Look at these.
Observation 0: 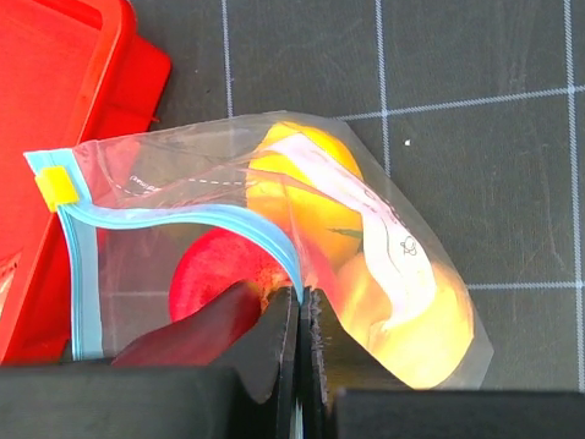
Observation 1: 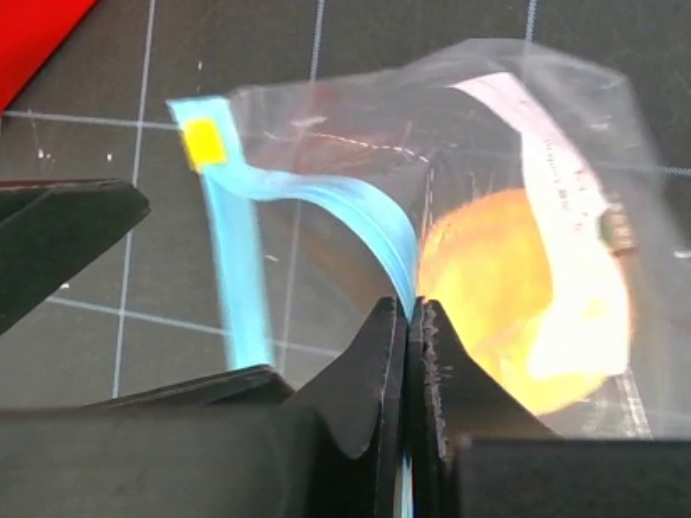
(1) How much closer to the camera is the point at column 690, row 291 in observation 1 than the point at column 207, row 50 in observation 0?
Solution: 6.2 centimeters
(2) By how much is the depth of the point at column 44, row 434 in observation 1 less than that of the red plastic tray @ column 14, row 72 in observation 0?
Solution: 35.6 centimeters
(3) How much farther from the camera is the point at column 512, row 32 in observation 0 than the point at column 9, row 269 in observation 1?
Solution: 7.6 centimeters
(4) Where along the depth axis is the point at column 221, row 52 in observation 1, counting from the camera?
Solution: 36.1 centimeters
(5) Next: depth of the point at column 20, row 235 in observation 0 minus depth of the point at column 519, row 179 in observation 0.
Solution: 11.9 centimeters
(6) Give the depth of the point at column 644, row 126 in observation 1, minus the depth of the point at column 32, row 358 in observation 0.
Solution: -5.5 centimeters
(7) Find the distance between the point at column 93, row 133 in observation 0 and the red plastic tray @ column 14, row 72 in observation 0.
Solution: 16.6 centimeters
